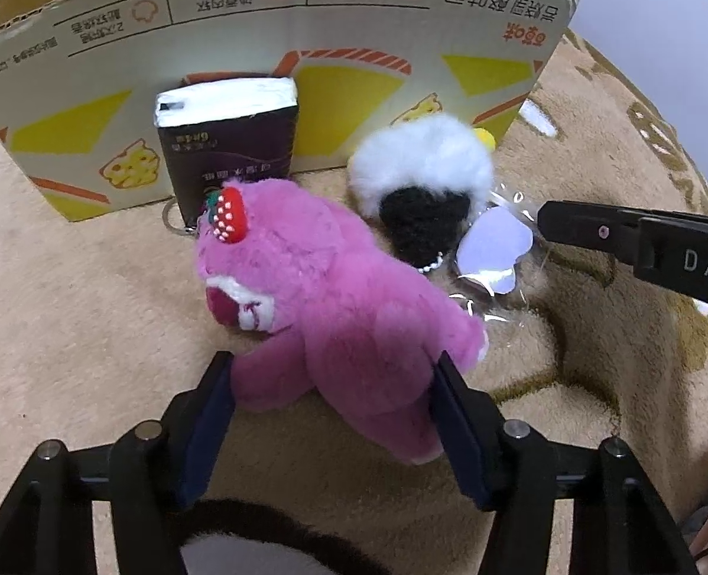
Point to the lilac card.
(494, 251)
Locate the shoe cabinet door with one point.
Shoe cabinet door not found
Do you have the cardboard box in sight? Write 1 for yes and 0 for no.
1
